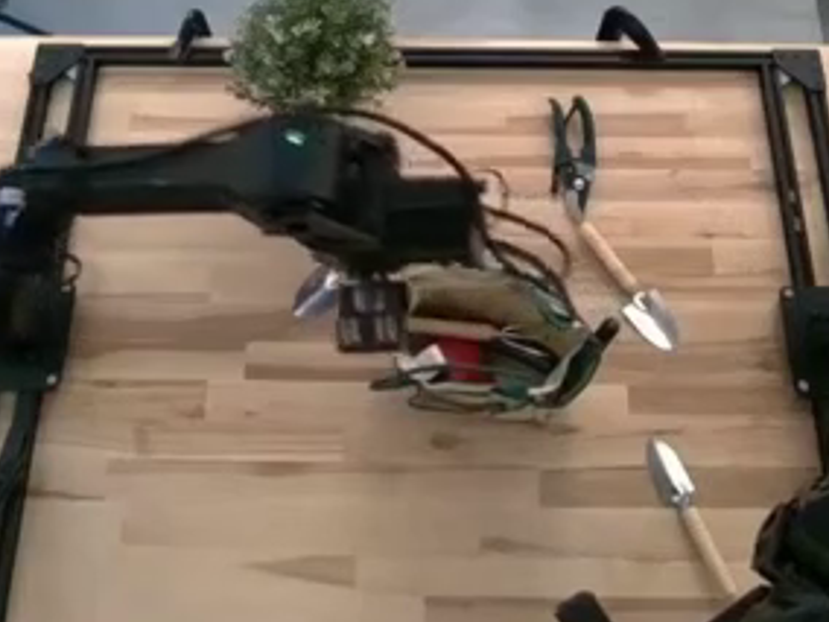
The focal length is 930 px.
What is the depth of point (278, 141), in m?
0.600
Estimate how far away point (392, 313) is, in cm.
73.9
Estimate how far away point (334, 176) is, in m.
0.601
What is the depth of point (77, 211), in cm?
65.1
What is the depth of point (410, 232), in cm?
63.8
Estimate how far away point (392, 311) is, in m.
0.740
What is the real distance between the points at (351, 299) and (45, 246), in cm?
24.5
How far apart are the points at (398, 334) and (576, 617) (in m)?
0.241
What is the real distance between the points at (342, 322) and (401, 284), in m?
0.062
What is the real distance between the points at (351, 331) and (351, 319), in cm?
0.9
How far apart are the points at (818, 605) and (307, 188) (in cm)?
40.3
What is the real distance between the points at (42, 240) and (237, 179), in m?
0.177
